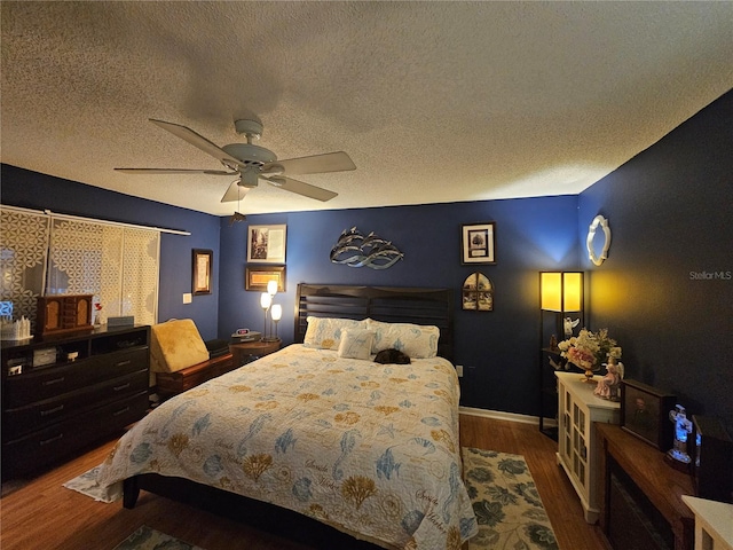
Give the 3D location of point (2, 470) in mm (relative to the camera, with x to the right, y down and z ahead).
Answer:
(-2465, 1323, 2006)

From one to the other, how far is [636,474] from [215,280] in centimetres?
480

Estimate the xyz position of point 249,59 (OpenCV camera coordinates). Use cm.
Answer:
(-46, -85, 116)

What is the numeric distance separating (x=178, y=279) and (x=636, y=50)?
4.56 meters

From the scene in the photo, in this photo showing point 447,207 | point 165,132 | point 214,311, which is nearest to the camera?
point 165,132

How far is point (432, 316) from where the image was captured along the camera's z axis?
3463 millimetres

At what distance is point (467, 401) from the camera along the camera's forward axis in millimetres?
3359

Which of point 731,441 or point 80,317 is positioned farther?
point 80,317

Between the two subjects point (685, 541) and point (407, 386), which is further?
point (407, 386)

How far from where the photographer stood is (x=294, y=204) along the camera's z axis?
3.71 m

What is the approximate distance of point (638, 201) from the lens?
79.8 inches

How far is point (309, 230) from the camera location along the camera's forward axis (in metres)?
4.10

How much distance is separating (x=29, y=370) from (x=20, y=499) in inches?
32.8

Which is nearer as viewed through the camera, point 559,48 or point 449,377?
point 559,48

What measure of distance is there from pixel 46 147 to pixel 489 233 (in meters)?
3.81

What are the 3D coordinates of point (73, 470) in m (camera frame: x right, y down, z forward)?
(-2.28, 1.52, 2.31)

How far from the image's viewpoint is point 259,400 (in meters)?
2.01

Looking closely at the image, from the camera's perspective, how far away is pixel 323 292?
390 cm

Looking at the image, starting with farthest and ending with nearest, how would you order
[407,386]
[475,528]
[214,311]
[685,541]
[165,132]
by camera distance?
1. [214,311]
2. [407,386]
3. [165,132]
4. [475,528]
5. [685,541]

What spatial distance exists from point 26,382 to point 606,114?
160 inches

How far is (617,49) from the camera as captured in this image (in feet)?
3.62

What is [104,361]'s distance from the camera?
2.62 metres

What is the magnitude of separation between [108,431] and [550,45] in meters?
4.01
